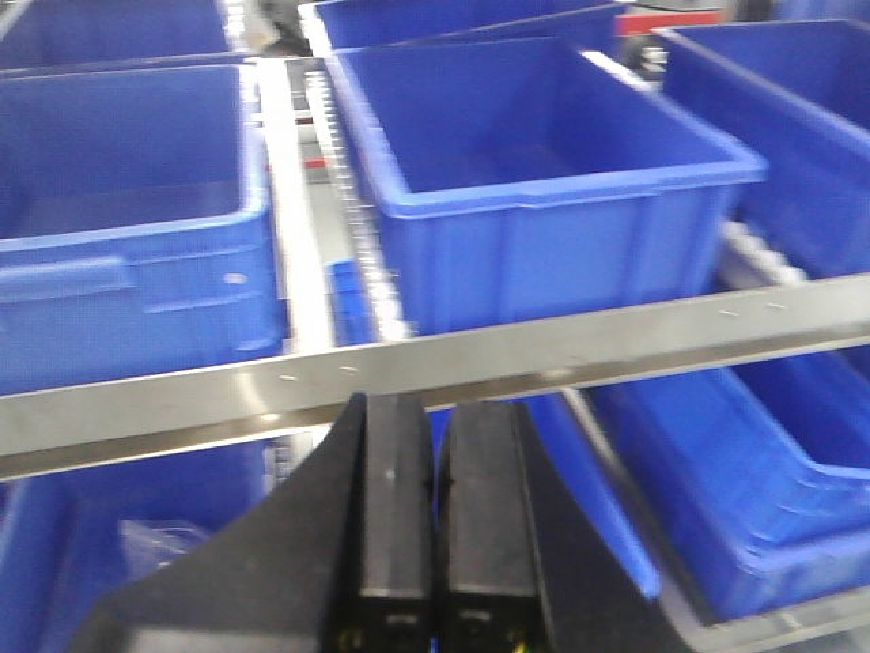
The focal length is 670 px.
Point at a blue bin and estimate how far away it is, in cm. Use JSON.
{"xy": [541, 189], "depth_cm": 57.7}
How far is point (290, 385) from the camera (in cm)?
61.0
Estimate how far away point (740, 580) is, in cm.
90.1
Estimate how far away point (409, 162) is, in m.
1.023
